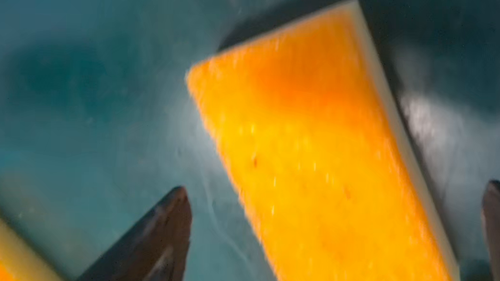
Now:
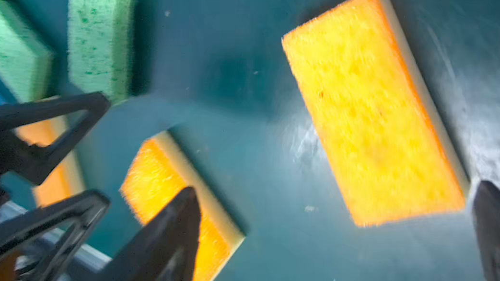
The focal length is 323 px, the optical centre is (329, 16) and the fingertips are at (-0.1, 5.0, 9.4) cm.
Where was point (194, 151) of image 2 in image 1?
[15, 214]
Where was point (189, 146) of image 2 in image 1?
[7, 208]
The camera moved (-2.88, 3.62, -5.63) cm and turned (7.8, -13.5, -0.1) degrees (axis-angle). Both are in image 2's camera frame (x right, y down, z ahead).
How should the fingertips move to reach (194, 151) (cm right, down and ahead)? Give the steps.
In image 1: (15, 214)
Lens distortion: small
Corrected for the turn = (15, 214) rotated by (-7.8, 13.5, 0.1) degrees = (118, 236)
Disparity in y = 236 - 151 = 85 px
Pixels from centre = 236 - 16 = 220 px
Depth = (focal length × move down - pixels from centre × move ahead) / disparity = (323 × 3.62 - 220 × (-5.63)) / 85 = (1169.26 - (-1238.6)) / 85 = 2407.86 / 85 = 28.3 cm
Right of the camera ≈ -11.9 cm
Down from the camera ≈ 11.2 cm
From the fingertips = (right, down, depth) - fingertips = (-11.9, 11.2, 28.3) - (-0.1, 5.0, 9.4) = (-11.8, 6.2, 18.9) cm
Is that point where the fingertips would close? no
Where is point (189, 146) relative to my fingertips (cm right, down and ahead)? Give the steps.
In image 1: (7, 208)
Lens distortion: small
Corrected for the turn = (7, 208) rotated by (-7.8, 13.5, 0.1) degrees = (113, 230)
Disparity in y = 230 - 146 = 84 px
Pixels from centre = 230 - 16 = 214 px
Depth = (focal length × move down - pixels from centre × move ahead) / disparity = (323 × 3.62 - 214 × (-5.63)) / 84 = (1169.26 - (-1204.82)) / 84 = 2374.08 / 84 = 28.3 cm
Right of the camera ≈ -12.3 cm
Down from the camera ≈ 10.7 cm
From the fingertips = (right, down, depth) - fingertips = (-12.3, 10.7, 28.3) - (-0.1, 5.0, 9.4) = (-12.2, 5.7, 18.9) cm
Is that point where the fingertips would close? no
